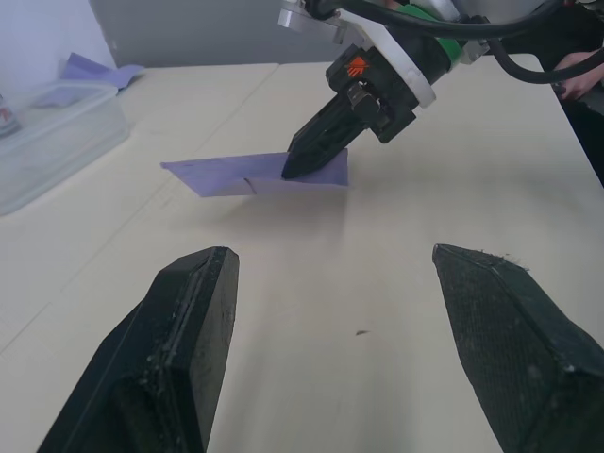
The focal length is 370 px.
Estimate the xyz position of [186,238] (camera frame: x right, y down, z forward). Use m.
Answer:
(-0.093, 0.010, 0.297)

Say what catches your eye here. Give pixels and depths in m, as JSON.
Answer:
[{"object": "paper airplane", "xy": [247, 176], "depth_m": 0.268}]

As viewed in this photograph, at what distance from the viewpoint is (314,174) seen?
26.9 cm

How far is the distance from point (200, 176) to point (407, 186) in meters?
0.169

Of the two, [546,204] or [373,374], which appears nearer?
[373,374]

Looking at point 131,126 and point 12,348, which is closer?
point 12,348

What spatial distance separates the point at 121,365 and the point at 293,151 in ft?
0.691

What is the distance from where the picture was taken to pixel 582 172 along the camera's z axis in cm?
30.7

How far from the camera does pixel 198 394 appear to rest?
0.062 m

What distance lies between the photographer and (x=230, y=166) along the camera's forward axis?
0.261 metres

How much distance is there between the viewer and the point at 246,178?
272 millimetres

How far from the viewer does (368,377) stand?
195 mm

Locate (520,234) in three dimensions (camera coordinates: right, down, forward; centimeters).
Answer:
(15.6, 0.6, 26.4)

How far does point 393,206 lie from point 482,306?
0.227 meters

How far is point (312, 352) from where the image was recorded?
0.208m

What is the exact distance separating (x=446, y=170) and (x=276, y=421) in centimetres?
25.0

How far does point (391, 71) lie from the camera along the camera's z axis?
0.673 feet

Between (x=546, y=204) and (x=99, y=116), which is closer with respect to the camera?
(x=546, y=204)
